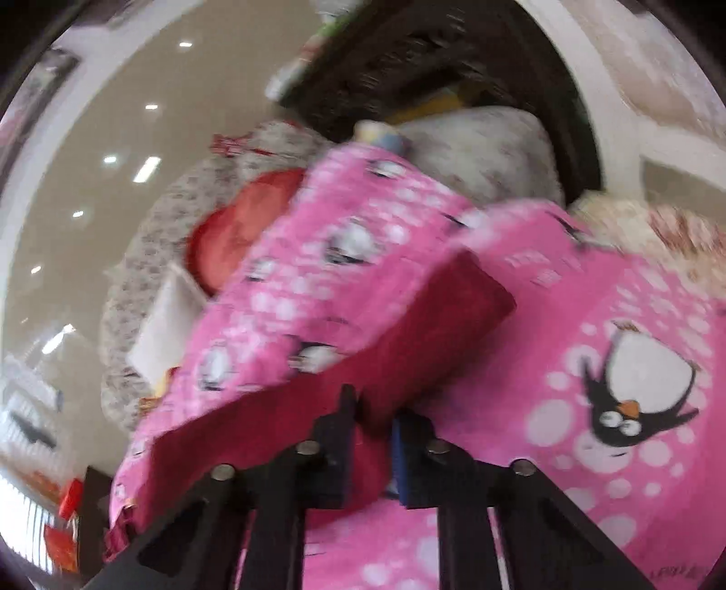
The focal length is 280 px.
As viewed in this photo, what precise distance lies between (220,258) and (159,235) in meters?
0.276

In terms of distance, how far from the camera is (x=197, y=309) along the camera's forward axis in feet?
2.196

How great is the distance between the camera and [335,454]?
80 mm

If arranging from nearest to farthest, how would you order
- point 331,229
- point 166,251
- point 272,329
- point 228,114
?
point 272,329 < point 331,229 < point 166,251 < point 228,114

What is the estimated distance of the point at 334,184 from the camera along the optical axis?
314 mm

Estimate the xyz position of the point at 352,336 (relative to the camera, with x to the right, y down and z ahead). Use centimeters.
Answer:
(-1.0, 1.3, 23.0)

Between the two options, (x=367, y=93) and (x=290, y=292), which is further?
(x=367, y=93)

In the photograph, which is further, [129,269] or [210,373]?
[129,269]

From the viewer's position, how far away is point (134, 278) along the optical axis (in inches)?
26.74

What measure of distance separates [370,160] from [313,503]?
356 millimetres

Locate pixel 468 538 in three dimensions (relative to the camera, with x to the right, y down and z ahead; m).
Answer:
(0.023, 0.049, 0.046)

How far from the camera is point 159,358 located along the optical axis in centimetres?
64.9

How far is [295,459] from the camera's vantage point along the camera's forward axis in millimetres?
74

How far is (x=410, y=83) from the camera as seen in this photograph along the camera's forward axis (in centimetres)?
49.5

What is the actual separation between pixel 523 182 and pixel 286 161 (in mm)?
674

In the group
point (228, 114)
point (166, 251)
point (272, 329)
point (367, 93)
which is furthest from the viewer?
point (228, 114)

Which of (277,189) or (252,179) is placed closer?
(277,189)

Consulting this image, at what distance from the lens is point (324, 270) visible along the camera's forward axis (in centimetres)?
26.3

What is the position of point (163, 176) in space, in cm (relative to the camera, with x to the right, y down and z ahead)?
(-78.8, -56.9, 77.3)

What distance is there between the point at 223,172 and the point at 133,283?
1.537ft

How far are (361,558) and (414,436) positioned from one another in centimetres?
8.6

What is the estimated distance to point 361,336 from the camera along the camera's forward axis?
22.7 centimetres

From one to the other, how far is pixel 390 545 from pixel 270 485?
8.3 cm
